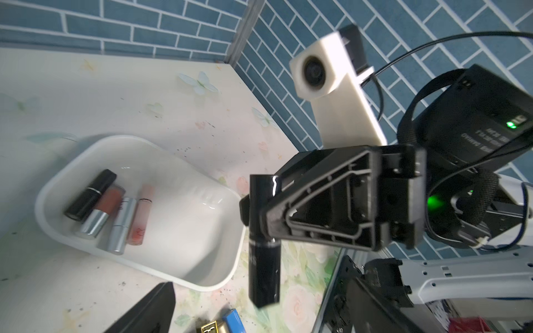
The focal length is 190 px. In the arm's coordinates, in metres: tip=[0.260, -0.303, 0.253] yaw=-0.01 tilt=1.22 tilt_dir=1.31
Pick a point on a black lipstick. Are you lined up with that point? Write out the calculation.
Black lipstick: pixel (264, 274)
Spot straight below the gripper: (162, 318)
Error right in the picture ≈ 0.010 m
Error up in the picture ≈ 0.008 m
Picture right, in the arm's axes = (cos(yaw), sin(yaw)) = (cos(-0.01), sin(-0.01)) = (1.000, -0.010)
Picture up, in the arm's axes = (-sin(yaw), cos(yaw)) = (0.010, 1.000)
Move = error right * picture right + error up * picture up = 0.010 * (1.000, -0.010) + 0.008 * (0.010, 1.000) = (0.010, 0.008) m
Goal = tip + move = (0.260, -0.303) + (0.010, 0.008) = (0.270, -0.295) m
Length of the move = sqrt(0.010^2 + 0.008^2) = 0.013 m
Lined up (within 0.02 m)? 0.013 < 0.02, so yes
